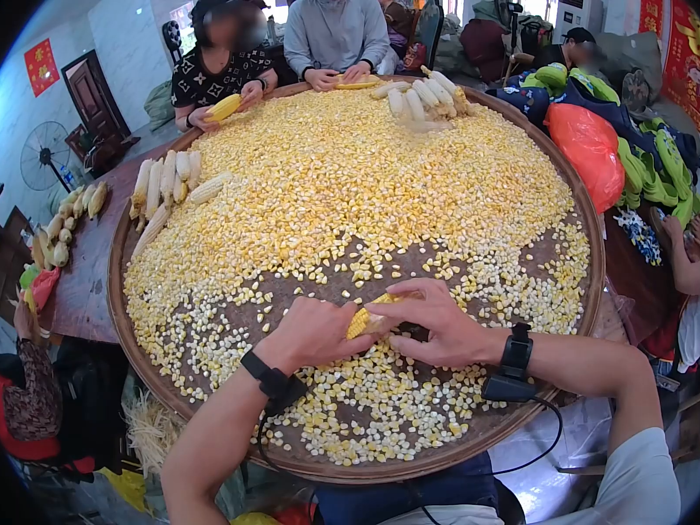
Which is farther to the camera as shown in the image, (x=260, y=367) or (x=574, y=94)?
(x=574, y=94)

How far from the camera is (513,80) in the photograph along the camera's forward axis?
0.73m

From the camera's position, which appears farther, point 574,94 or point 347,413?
point 574,94

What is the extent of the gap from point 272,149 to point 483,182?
0.50 meters

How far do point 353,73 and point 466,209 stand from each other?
693 mm

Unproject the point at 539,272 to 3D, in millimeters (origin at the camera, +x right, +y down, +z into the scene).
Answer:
(349, 21, 407)

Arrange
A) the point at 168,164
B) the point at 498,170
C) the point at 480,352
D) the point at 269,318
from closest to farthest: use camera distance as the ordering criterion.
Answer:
1. the point at 480,352
2. the point at 269,318
3. the point at 498,170
4. the point at 168,164

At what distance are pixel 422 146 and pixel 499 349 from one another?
0.47 meters

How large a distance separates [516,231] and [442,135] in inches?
12.78

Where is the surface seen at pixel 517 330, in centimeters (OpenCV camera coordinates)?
(21.7, 9.0, 29.3)

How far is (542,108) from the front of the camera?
54.8cm

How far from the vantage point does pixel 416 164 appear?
20.75 inches

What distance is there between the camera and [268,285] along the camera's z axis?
45.5cm

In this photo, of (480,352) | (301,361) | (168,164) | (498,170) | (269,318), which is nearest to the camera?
(480,352)

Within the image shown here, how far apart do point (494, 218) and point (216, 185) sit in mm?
627

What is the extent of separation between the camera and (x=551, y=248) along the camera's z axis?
0.42 meters

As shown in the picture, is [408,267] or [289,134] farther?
[289,134]

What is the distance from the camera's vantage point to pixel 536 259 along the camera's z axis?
16.64 inches

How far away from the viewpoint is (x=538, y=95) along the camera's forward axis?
53.6cm

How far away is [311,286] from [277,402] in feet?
0.66

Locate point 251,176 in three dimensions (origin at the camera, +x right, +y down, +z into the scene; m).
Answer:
(-0.216, -0.184, 0.535)

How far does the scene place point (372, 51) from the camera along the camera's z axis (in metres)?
0.88

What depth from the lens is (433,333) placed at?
1.020 ft
